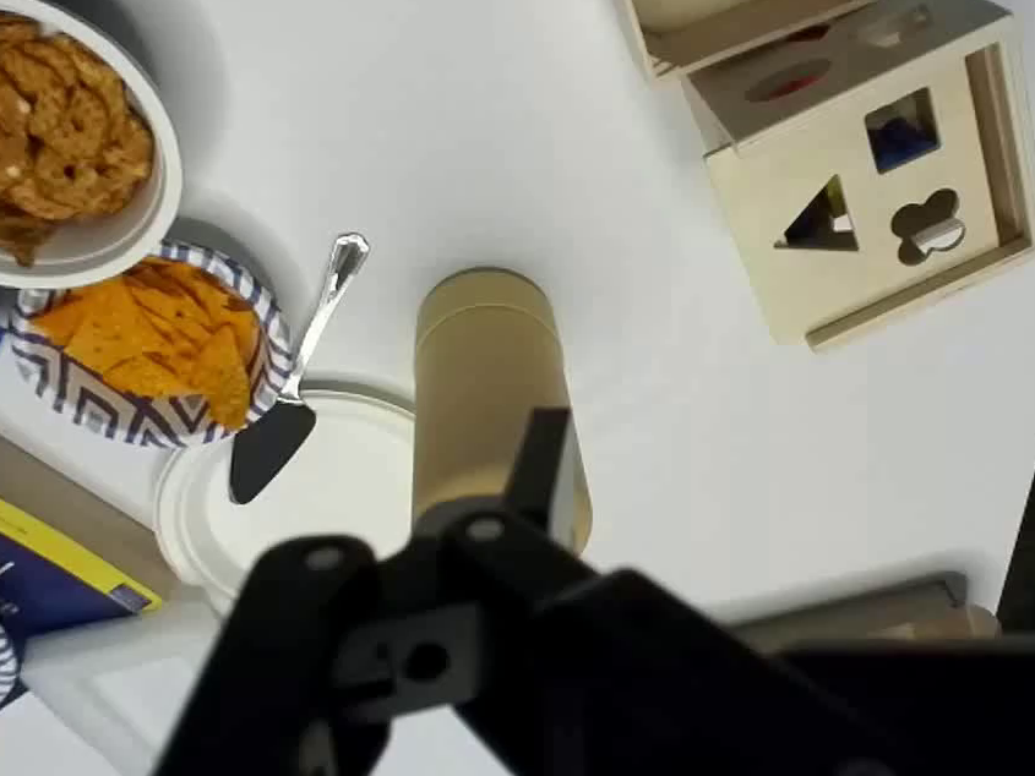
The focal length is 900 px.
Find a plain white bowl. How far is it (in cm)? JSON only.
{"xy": [90, 251], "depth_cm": 48.1}
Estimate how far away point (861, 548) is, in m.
0.825
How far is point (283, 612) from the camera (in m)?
0.097
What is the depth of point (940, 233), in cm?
48.0
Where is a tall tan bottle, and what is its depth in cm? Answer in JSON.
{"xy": [488, 345], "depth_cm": 51.5}
